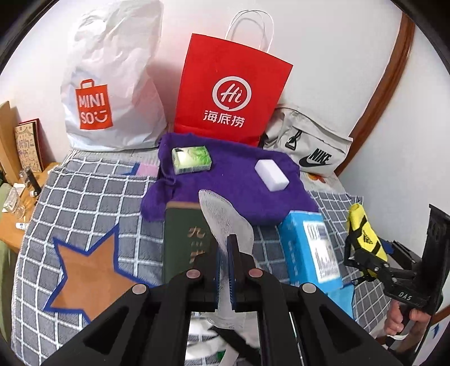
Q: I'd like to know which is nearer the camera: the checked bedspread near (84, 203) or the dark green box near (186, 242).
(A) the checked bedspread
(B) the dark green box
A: B
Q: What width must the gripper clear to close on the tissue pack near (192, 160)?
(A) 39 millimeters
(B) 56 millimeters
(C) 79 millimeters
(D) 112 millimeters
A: C
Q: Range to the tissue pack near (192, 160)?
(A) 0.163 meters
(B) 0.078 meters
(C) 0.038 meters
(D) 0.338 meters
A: D
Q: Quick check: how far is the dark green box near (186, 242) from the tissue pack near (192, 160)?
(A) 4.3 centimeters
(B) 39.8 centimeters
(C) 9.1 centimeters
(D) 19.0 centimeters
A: D
